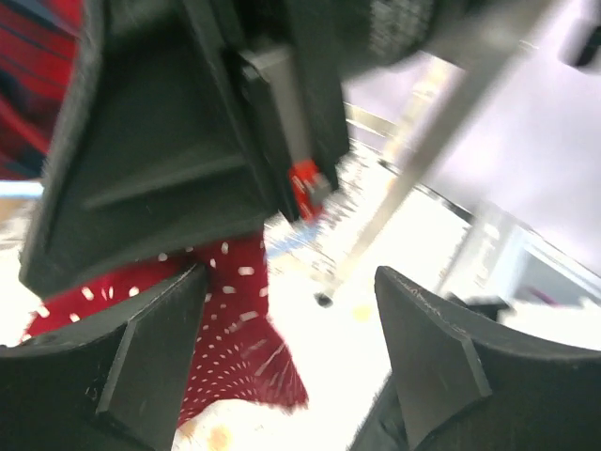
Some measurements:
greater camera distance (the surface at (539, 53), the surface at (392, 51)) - The surface at (539, 53).
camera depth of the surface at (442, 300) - 10.4 cm.
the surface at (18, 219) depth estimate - 45.6 cm.
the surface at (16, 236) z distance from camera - 44.6 cm.
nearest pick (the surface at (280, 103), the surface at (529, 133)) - The surface at (280, 103).
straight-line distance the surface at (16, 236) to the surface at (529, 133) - 67.3 cm.
